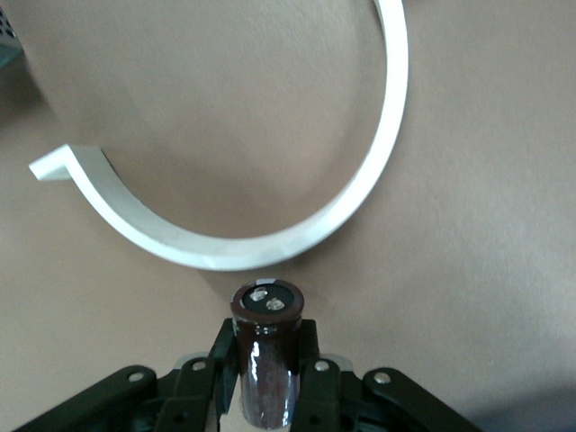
Relative to the camera, the white curved bracket near (x=267, y=251) sits at a depth of 0.159 meters.
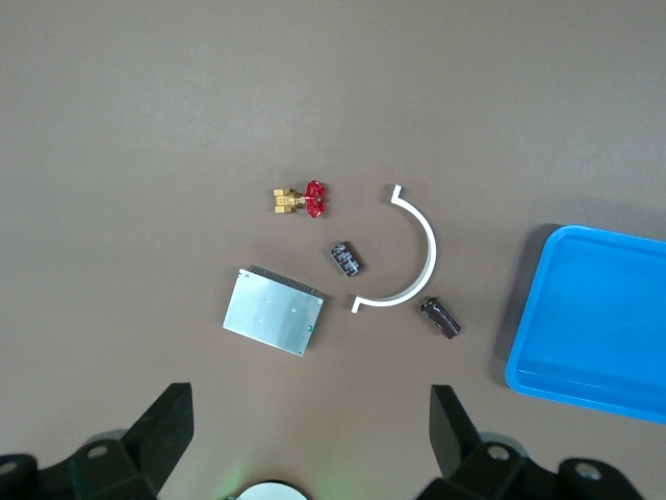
Relative to the camera, the red-handled valve near (x=303, y=200) sits at a depth of 0.578 meters.
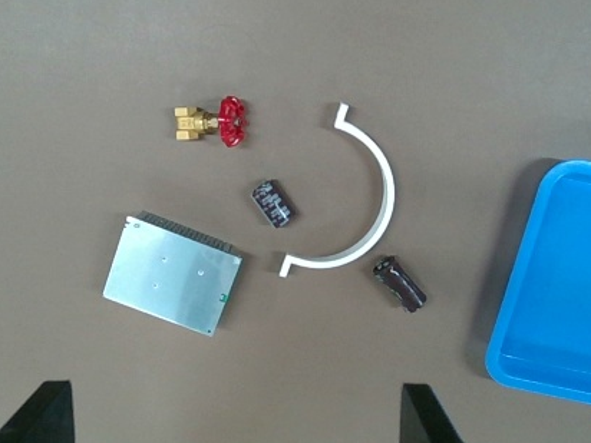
Relative to the camera, the capacitors near (x=273, y=204) sits at a depth of 0.592 meters.
